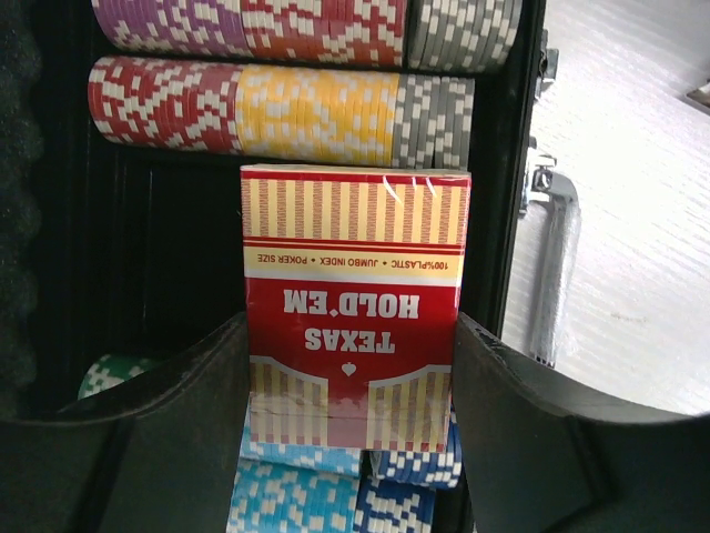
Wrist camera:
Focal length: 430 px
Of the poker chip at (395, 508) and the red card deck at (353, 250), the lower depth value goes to the red card deck.
